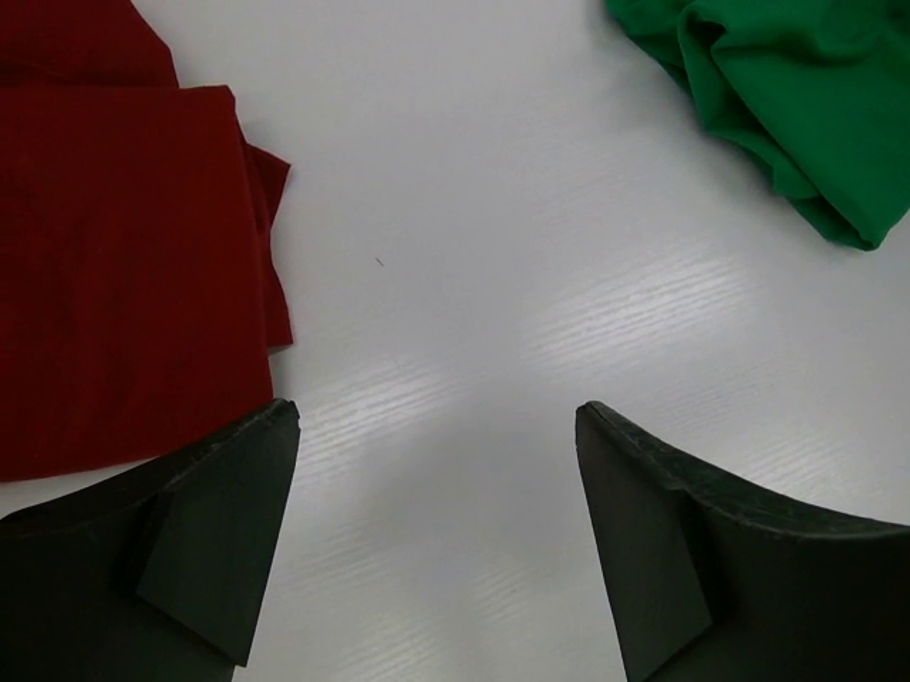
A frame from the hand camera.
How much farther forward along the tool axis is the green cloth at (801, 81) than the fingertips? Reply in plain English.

Moving straight along its axis, the tool tip reaches the level of the green cloth at (801, 81) after 23.3 centimeters.

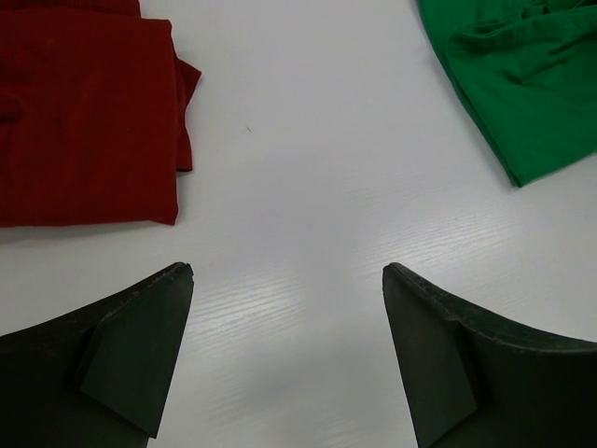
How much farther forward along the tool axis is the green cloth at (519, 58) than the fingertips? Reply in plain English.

Moving straight along its axis, the tool tip reaches the level of the green cloth at (519, 58) after 29.5 centimeters.

